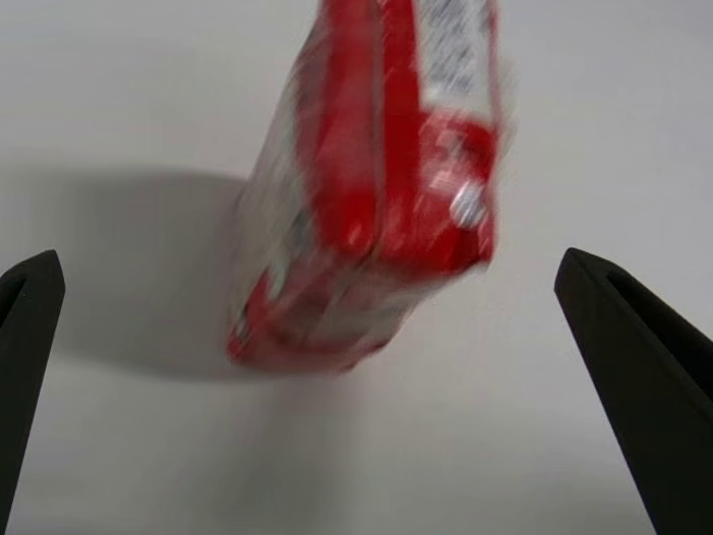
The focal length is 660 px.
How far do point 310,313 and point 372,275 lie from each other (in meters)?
0.03

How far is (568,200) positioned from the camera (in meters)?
0.21

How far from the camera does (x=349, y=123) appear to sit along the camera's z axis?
0.10 meters

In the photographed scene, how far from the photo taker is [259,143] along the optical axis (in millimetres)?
189

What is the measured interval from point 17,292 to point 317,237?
0.166 ft

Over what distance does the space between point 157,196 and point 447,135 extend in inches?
4.18

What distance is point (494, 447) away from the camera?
17.8 cm

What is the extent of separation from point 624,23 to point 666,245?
79 millimetres

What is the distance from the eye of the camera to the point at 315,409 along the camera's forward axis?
6.64 inches

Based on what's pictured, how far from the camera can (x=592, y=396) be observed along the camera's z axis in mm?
189

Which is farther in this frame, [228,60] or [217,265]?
[228,60]

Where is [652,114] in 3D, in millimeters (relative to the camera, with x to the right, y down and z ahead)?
(94, -49, 227)

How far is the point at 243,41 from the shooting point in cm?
19.9

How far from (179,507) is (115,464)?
19 mm

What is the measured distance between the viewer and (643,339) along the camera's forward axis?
0.337ft

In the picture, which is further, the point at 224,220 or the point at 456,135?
the point at 224,220

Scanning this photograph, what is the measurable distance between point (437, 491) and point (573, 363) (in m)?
0.05

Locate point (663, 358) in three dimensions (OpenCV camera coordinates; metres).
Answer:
(0.043, 0.013, 0.098)

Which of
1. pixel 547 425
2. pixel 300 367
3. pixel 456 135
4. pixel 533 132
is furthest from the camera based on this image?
pixel 533 132

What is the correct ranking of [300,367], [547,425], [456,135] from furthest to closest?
[547,425]
[300,367]
[456,135]

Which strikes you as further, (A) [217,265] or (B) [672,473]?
(A) [217,265]

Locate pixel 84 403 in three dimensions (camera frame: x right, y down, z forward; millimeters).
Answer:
(-68, 34, 155)

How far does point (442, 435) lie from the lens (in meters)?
0.17
